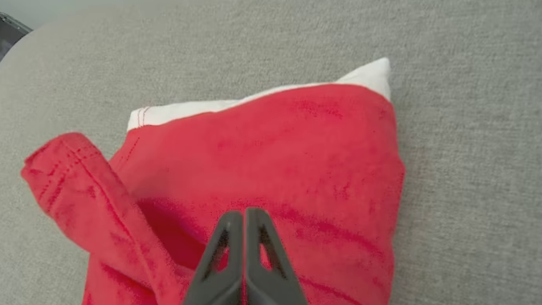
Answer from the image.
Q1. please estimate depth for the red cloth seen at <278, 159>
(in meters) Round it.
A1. 0.16

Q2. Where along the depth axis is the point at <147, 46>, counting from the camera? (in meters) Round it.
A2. 0.33

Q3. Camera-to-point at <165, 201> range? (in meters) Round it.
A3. 0.16

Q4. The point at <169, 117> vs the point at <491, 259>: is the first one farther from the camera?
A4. Yes

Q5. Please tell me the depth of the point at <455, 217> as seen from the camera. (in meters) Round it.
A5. 0.16

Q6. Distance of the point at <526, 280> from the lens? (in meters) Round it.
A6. 0.14

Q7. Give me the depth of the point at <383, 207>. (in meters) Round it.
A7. 0.15

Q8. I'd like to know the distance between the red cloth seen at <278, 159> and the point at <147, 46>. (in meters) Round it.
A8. 0.22

